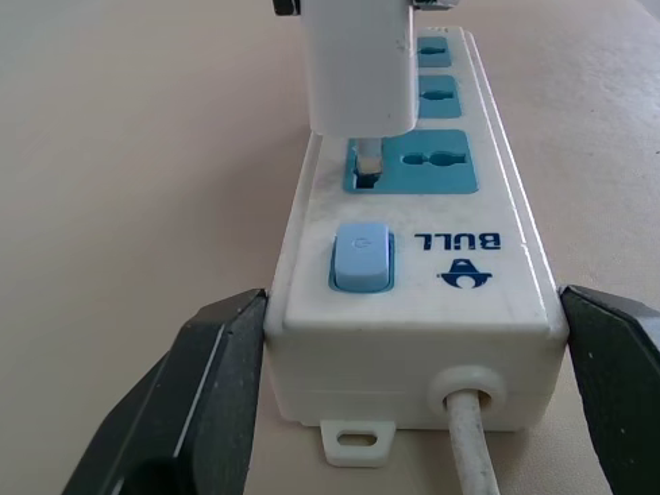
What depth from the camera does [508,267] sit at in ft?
0.348

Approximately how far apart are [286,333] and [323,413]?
24mm

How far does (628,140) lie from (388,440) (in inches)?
6.29

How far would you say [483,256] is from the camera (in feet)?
0.358

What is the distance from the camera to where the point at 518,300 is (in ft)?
0.323

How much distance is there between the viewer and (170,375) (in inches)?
2.81

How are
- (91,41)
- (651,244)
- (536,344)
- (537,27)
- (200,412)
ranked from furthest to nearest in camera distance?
(91,41) → (537,27) → (651,244) → (536,344) → (200,412)

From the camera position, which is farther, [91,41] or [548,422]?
[91,41]

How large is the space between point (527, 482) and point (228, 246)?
11.4cm

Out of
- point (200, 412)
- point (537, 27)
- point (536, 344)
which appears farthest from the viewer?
point (537, 27)

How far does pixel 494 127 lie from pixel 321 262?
7.6 cm

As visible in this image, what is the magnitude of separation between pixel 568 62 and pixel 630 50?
3.6cm

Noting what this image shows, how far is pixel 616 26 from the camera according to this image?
0.295 metres

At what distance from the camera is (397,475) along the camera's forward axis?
0.356ft

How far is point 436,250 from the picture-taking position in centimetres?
11.2

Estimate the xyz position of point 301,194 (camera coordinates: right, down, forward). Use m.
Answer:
(-0.007, -0.013, 0.135)

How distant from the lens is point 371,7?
3.82 inches

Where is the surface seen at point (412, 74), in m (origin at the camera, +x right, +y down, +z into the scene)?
(0.017, -0.036, 0.111)

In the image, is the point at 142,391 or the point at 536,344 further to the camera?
the point at 536,344

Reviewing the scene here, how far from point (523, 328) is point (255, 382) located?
1.93 inches

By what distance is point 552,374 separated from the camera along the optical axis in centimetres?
9.9

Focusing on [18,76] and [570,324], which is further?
[18,76]

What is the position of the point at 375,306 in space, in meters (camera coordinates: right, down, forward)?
(0.009, 0.011, 0.100)
